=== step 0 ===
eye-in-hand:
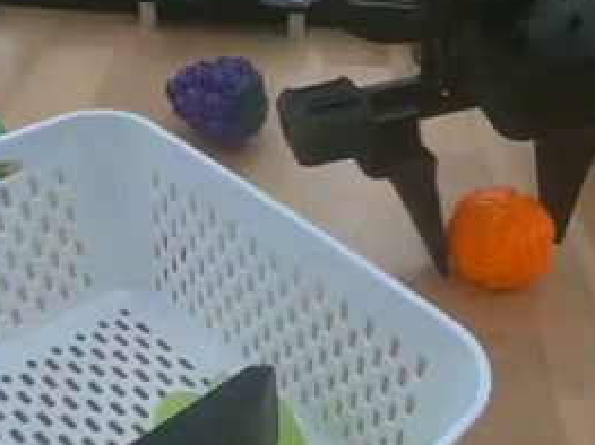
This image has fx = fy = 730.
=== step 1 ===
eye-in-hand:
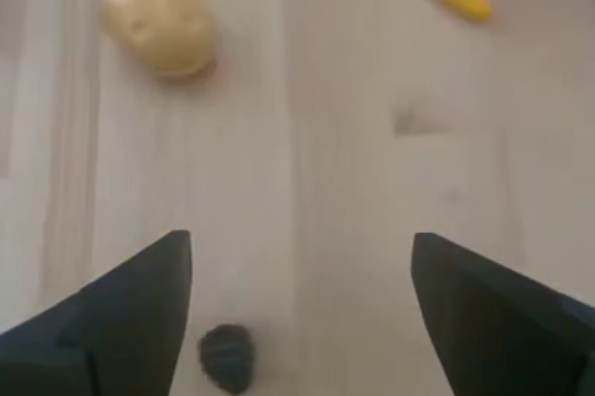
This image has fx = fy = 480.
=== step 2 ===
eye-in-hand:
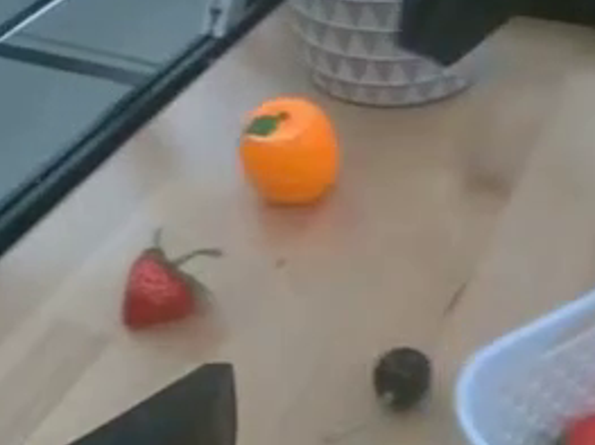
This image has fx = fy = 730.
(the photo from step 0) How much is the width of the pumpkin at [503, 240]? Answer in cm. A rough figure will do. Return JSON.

{"result_cm": 5}

